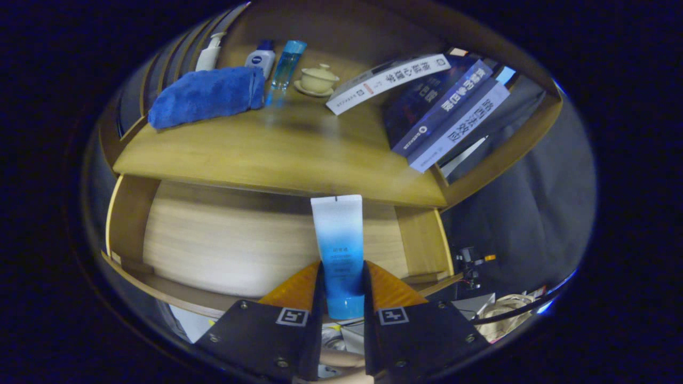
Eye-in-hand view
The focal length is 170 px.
How wide do my fingers need to spread to hold the blue-white tube seen at (338, 250)? Roughly is fine. Don't use digits.

Three centimetres.

Guess how far the open drawer seen at (213, 240) is from the lens. Roughly is fine. Don't use digits.

Twenty centimetres.

The countertop seen at (277, 149) from the open drawer seen at (213, 240), distance? Roughly is fine. Don't use digits.

Eighteen centimetres.

What's the depth to the blue-white tube seen at (338, 250)? Roughly is fine. Don't use digits.

Twelve centimetres.

